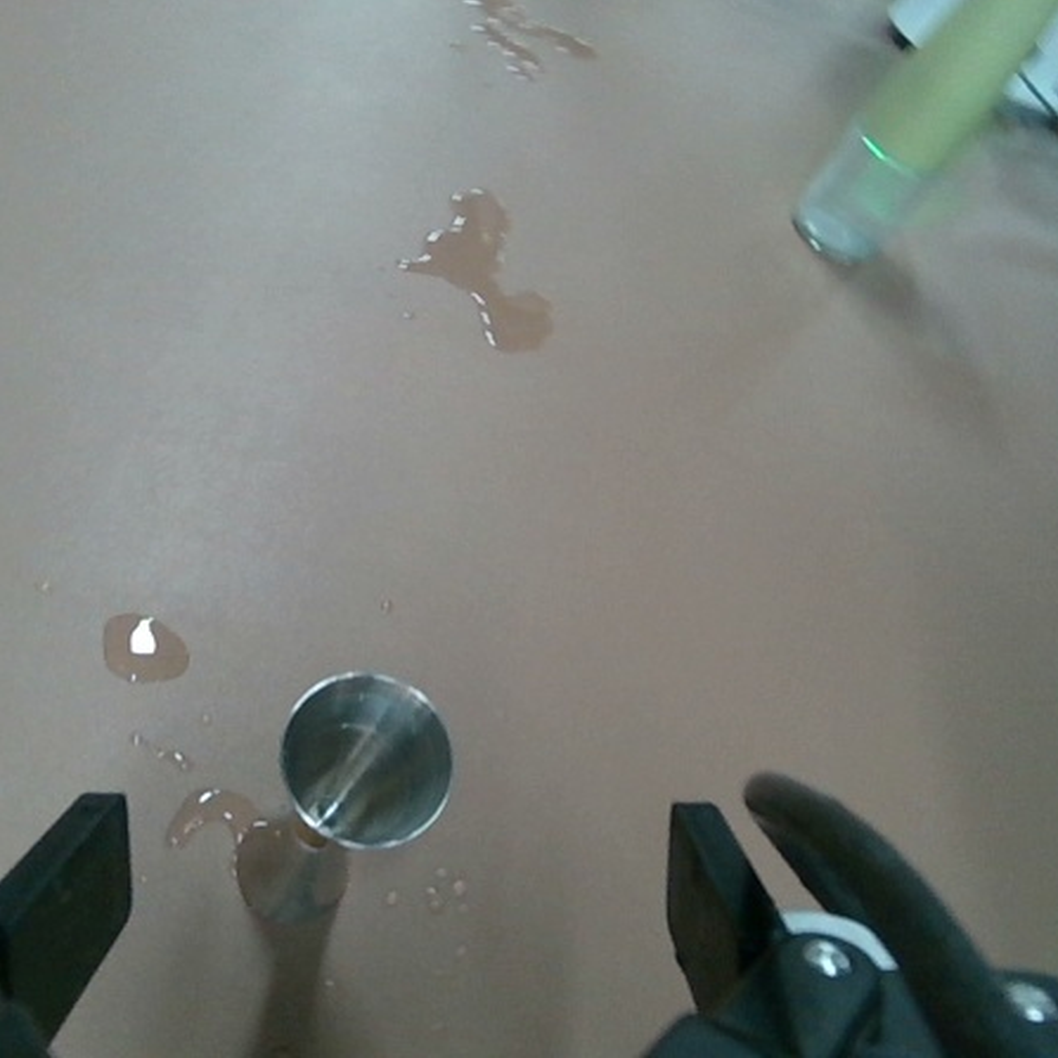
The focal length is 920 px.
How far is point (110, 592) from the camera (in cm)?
37.3
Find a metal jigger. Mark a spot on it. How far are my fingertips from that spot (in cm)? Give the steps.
Where the fingertips would meet: at (399, 846), depth: about 16.4 cm
Metal jigger: at (368, 763), depth: about 26.0 cm
Ahead = object depth - fingertip depth = 26.0 - 16.4 = 9.6 cm
Right of the fingertips: about -1.5 cm
Down from the fingertips: about 1.3 cm
Straight-line distance = sqrt(ahead^2 + right^2 + down^2) = sqrt(9.6^2 + (-1.5)^2 + 1.3^2) = 9.8 cm
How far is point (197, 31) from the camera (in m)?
0.618
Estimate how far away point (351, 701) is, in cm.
25.9
